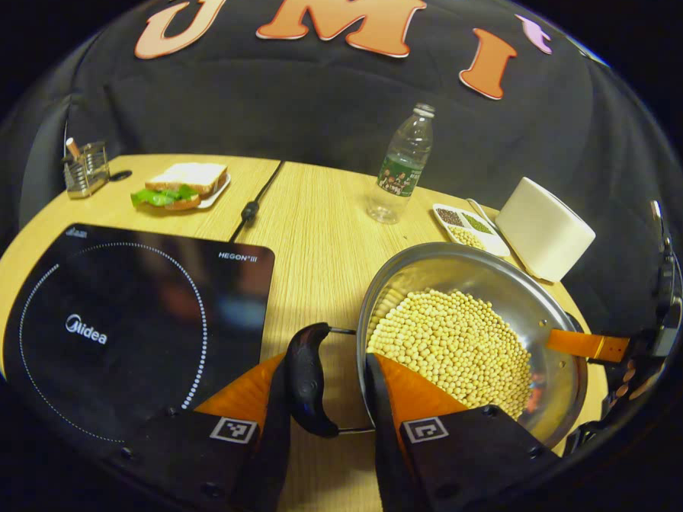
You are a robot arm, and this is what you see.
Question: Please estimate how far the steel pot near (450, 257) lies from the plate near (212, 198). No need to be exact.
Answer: About 33 centimetres.

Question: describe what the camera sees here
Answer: A gripper with orange fingers is at the handle of a metal pot of yellow beans, with a black Midea cooktop, a sandwich, a plastic bottle and a small tray of beans also on the table.

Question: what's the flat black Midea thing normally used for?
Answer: It's normally used for heating pots and pans to cook food.

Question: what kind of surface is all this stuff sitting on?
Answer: It's sitting on a light wood-grain table with a black cloth backdrop behind it.

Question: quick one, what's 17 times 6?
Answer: 17 times 6 is 102.

